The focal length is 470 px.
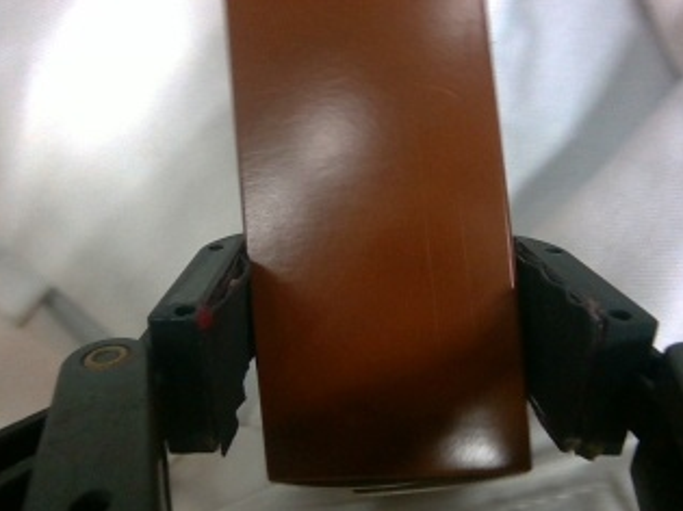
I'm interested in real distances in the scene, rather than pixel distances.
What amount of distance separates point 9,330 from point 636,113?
219 millimetres

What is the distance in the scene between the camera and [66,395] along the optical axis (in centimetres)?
6.2

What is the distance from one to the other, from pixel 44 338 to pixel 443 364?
0.152 m

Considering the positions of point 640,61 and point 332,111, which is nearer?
point 332,111

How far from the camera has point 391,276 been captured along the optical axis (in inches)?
3.55

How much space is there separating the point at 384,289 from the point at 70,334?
0.140m

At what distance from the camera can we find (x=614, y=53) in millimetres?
143

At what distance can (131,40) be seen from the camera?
149 mm

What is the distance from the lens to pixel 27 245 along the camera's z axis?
6.59 inches

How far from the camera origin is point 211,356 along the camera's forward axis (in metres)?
0.075

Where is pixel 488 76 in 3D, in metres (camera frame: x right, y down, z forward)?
(0.028, -0.034, 0.090)

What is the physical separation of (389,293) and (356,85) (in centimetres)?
4.1

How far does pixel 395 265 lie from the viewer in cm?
9.0

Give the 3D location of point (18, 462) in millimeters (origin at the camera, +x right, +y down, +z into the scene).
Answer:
(-46, 30, 66)

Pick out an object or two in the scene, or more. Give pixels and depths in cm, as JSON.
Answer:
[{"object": "white bag", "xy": [40, 137], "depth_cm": 15.4}, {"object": "brown box", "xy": [376, 237], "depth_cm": 9.1}]

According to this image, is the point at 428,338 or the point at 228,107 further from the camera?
the point at 228,107

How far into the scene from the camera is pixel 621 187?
12.3 cm
